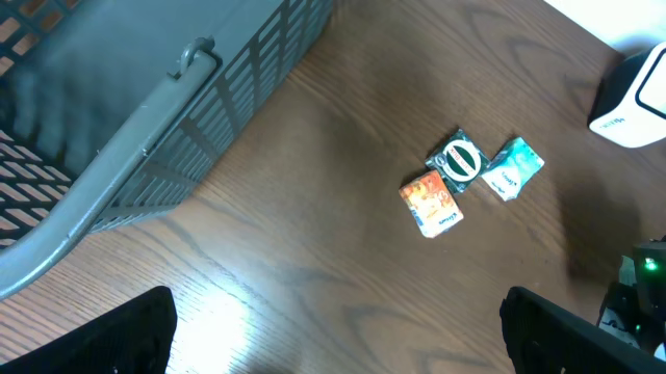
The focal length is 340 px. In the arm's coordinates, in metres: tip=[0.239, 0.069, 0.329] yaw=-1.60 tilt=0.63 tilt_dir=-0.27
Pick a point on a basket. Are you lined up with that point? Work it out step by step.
Basket: pixel (70, 197)
Where the gripper would land if it went straight down: (288, 253)
Offset right in the picture ~ -0.116 m
Offset up in the picture ~ 0.037 m
Picture right, in the arm's axes = (cos(yaw), sin(yaw)) = (cos(-1.60), sin(-1.60)) = (-0.029, -1.000)
Picture up, in the arm's axes = (-sin(yaw), cos(yaw)) = (1.000, -0.029)
Move = offset right * picture right + offset up * picture up = -0.116 * (-0.029, -1.000) + 0.037 * (1.000, -0.029) = (0.040, 0.115) m
New position = tip + move = (0.239, 0.069) + (0.040, 0.115) = (0.279, 0.184) m
Distance to move = sqrt(0.040**2 + 0.115**2) = 0.122 m
Lined up (within 0.02 m)? 0.122 >= 0.02, so no
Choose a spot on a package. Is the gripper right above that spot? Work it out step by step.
Package: pixel (427, 195)
Where the gripper would land if it went straight down: (288, 253)
Offset right in the picture ~ 0.171 m
Offset up in the picture ~ 0.074 m
Picture right, in the arm's axes = (cos(yaw), sin(yaw)) = (cos(-1.60), sin(-1.60)) = (-0.029, -1.000)
Picture up, in the arm's axes = (-sin(yaw), cos(yaw)) = (1.000, -0.029)
Move = offset right * picture right + offset up * picture up = 0.171 * (-0.029, -1.000) + 0.074 * (1.000, -0.029) = (0.069, -0.173) m
New position = tip + move = (0.239, 0.069) + (0.069, -0.173) = (0.308, -0.104) m
Distance to move = sqrt(0.069**2 + (-0.173)**2) = 0.186 m
Lined up (within 0.02 m)? 0.186 >= 0.02, so no
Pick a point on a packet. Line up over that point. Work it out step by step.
Packet: pixel (516, 164)
Where the gripper would land if it went straight down: (288, 253)
Offset right in the picture ~ 0.299 m
Offset up in the picture ~ 0.120 m
Picture right, in the arm's axes = (cos(yaw), sin(yaw)) = (cos(-1.60), sin(-1.60)) = (-0.029, -1.000)
Picture up, in the arm's axes = (-sin(yaw), cos(yaw)) = (1.000, -0.029)
Move = offset right * picture right + offset up * picture up = 0.299 * (-0.029, -1.000) + 0.120 * (1.000, -0.029) = (0.111, -0.302) m
New position = tip + move = (0.239, 0.069) + (0.111, -0.302) = (0.350, -0.233) m
Distance to move = sqrt(0.111**2 + (-0.302)**2) = 0.322 m
Lined up before the move (within 0.02 m)? 0.322 >= 0.02, so no
